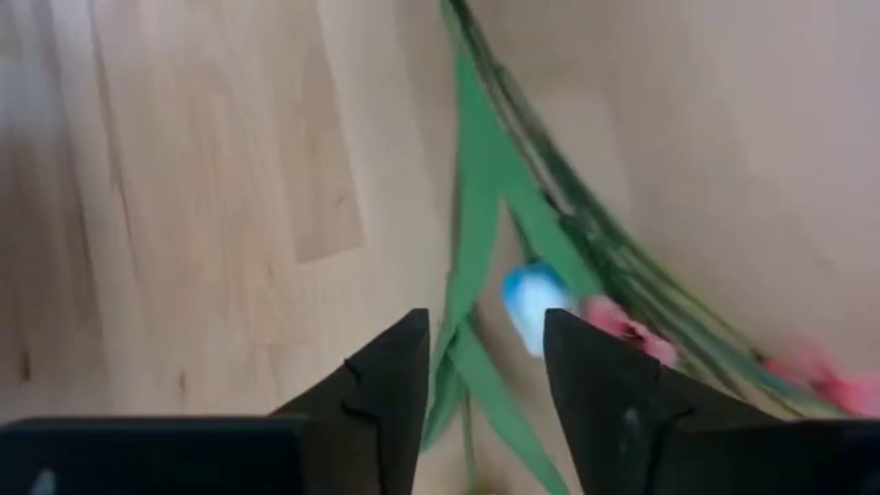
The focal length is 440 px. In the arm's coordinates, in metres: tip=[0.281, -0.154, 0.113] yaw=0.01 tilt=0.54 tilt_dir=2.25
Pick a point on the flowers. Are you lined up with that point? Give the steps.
Flowers: at (535, 294)
Spot straight below the gripper: (545, 300)
Error right in the picture ≈ -0.005 m
Error up in the picture ≈ 0.003 m
Picture right, in the arm's axes = (cos(yaw), sin(yaw)) = (cos(0.01), sin(0.01)) = (1.000, 0.010)
Picture up, in the arm's axes = (-sin(yaw), cos(yaw)) = (-0.010, 1.000)
Move = error right × picture right + error up × picture up = -0.005 × (1.000, 0.010) + 0.003 × (-0.010, 1.000) = (-0.005, 0.003) m
New position = tip + move = (0.281, -0.154) + (-0.005, 0.003) = (0.276, -0.151) m
Distance to move = √((-0.005)² + 0.003²) = 0.006 m
Lined up (within 0.02 m)? 0.006 < 0.02, so yes
